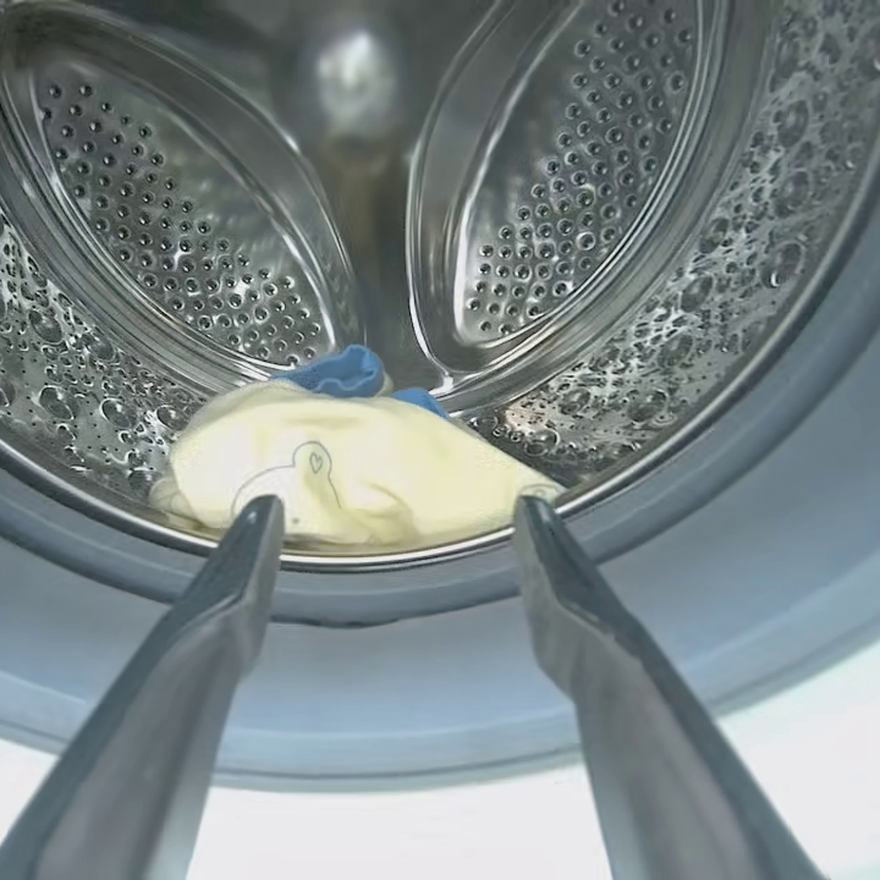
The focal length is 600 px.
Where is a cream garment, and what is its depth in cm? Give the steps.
Position in the image: (384, 474)
Edges: (348, 545), (370, 397)
Size in pixels = sqrt((370 - 348)^2 + (545 - 397)^2) = 150 px
True size: about 6.4 cm
Distance from the camera = focal length * true size / size in pixels = 600 * 6.4 / 150 = 25.6 cm
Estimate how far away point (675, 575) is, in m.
0.175
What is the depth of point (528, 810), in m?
0.182
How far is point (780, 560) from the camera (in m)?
0.151
